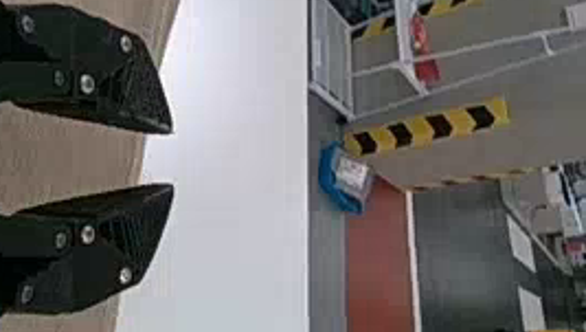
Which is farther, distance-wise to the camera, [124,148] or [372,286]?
[372,286]

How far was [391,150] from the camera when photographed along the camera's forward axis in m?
2.315

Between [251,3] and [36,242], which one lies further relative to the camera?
[251,3]

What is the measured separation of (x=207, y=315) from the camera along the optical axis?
345 mm

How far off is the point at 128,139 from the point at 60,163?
0.043 meters

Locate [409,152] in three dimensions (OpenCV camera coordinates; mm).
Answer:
(595, -68, 2385)

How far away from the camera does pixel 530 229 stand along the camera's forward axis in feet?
24.227

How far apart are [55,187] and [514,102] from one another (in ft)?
6.667

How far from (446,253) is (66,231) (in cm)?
381.8

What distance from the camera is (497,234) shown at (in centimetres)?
548.4

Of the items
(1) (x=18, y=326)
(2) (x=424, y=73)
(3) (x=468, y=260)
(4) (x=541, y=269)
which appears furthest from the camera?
(4) (x=541, y=269)

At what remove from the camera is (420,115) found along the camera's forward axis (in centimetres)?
218.1

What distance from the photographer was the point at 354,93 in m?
2.426

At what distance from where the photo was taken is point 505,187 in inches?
248.38

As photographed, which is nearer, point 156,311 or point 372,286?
point 156,311

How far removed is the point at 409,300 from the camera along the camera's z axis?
9.342 feet

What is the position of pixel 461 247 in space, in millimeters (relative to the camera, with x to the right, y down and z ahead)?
(1488, 713, 4085)

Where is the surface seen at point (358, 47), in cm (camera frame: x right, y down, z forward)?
(35.4, -63.2, 250.6)

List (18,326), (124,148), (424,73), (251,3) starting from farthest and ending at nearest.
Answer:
1. (424,73)
2. (251,3)
3. (124,148)
4. (18,326)

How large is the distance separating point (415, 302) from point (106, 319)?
291.9 cm

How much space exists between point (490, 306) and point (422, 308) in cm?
190.9

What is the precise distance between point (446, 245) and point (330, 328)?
6.608 ft

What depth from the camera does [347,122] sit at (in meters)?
2.406
